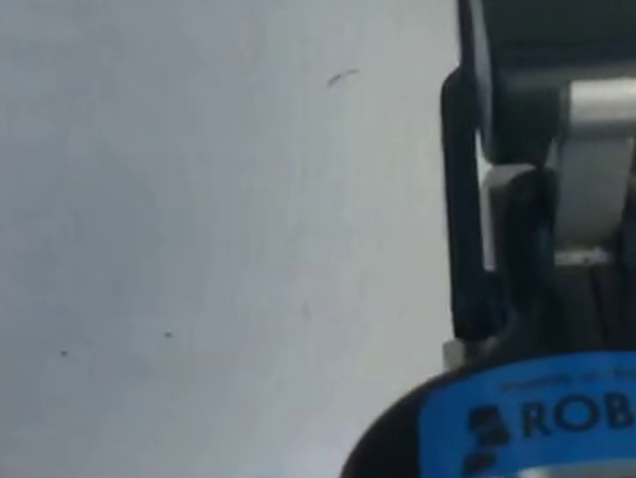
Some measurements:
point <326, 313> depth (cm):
56
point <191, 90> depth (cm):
51
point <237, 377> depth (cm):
58
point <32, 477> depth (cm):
63
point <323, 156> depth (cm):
52
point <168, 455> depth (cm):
61
